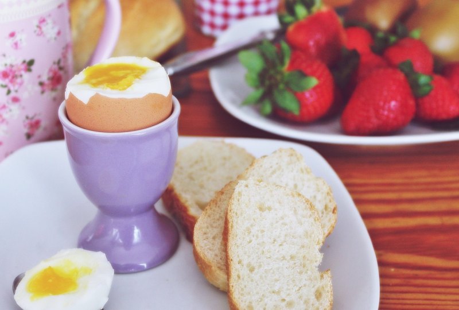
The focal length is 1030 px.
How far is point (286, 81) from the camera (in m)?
0.55
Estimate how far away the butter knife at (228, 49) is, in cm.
62.4
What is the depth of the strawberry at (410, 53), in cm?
58.4
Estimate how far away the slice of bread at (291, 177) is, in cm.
46.3
